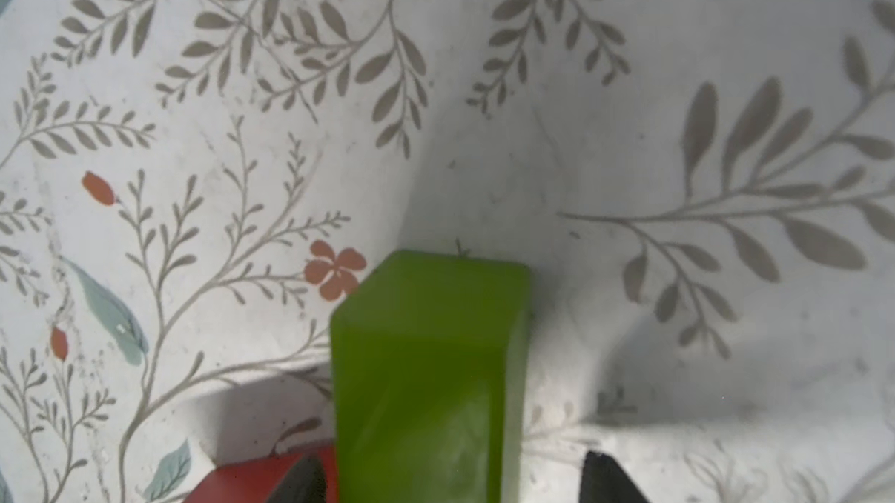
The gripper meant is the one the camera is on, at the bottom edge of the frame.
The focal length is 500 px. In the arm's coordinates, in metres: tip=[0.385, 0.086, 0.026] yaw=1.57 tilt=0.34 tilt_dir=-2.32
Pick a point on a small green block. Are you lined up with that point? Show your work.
Small green block: pixel (425, 441)
Going straight down, the gripper lands at: (463, 485)
Error right in the picture ≈ -0.003 m
Error up in the picture ≈ 0.017 m
Picture right, in the arm's axes = (cos(yaw), sin(yaw)) = (cos(1.57), sin(1.57)) = (0.001, 1.000)
Picture up, in the arm's axes = (-sin(yaw), cos(yaw)) = (-1.000, 0.001)
Move = error right × picture right + error up × picture up = -0.003 × (0.001, 1.000) + 0.017 × (-1.000, 0.001) = (-0.017, -0.003) m
Target = tip + move = (0.385, 0.086) + (-0.017, -0.003) = (0.368, 0.083) m
Distance to move = √((-0.017)² + (-0.003)²) = 0.017 m
Lined up (within 0.02 m)? 0.017 < 0.02, so yes
